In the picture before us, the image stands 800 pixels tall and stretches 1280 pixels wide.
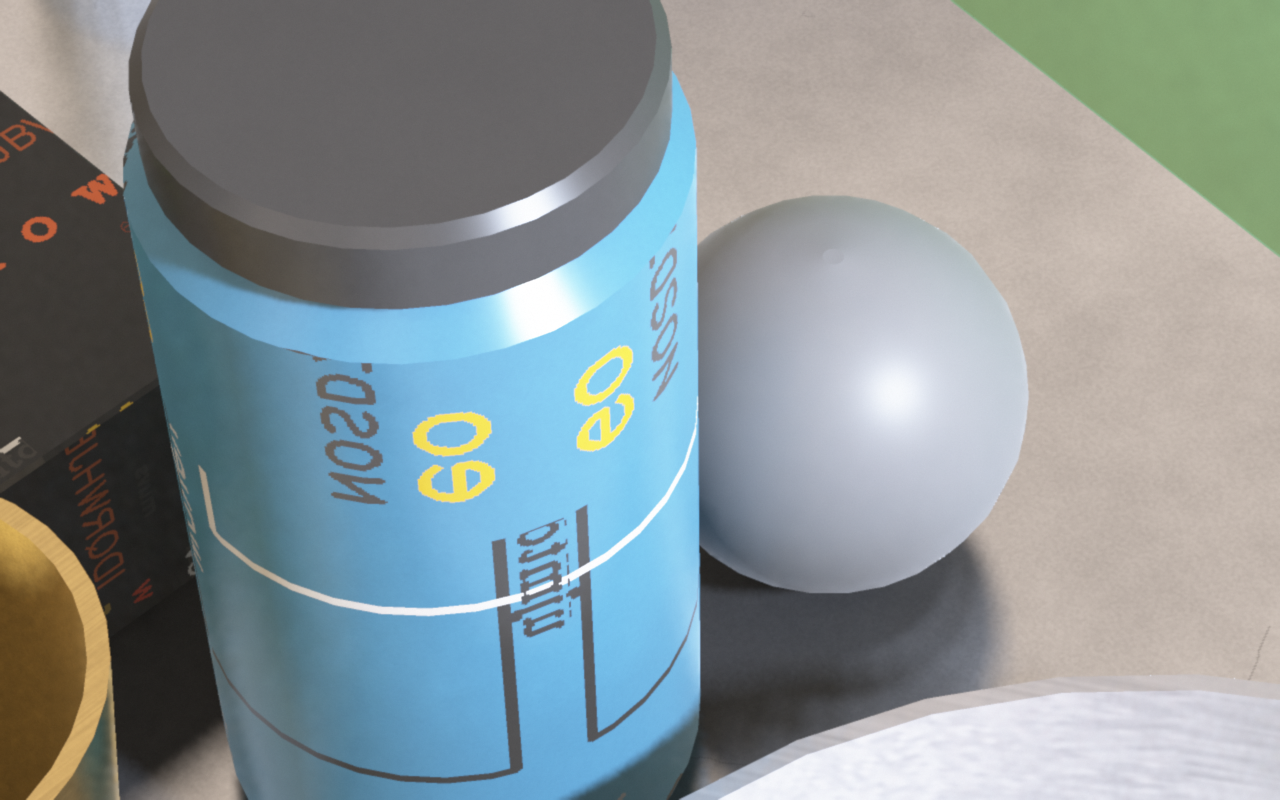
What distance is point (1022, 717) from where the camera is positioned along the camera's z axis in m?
0.504

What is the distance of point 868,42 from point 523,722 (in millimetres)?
218

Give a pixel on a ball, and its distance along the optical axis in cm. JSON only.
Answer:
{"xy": [849, 394], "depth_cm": 52.6}

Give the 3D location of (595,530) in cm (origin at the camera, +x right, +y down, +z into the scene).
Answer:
(-0.6, 1.8, 47.0)

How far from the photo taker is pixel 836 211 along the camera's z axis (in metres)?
0.545

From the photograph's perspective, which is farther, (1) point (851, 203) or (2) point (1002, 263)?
(2) point (1002, 263)

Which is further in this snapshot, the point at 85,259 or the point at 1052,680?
the point at 85,259

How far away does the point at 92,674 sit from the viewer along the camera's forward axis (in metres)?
0.429

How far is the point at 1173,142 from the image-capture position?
1.241 metres

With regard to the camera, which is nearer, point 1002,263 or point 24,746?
point 24,746

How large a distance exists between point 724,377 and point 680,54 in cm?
14.8

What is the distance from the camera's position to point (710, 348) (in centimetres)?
53.4

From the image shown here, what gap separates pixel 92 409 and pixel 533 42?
130mm

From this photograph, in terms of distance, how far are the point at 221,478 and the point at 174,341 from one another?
2.4 centimetres

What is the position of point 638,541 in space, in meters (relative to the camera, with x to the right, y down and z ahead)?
(0.000, 0.020, 0.481)

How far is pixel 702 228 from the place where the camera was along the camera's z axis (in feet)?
2.074

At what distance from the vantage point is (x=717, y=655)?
0.565m

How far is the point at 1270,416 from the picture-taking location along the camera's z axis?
1.963 ft
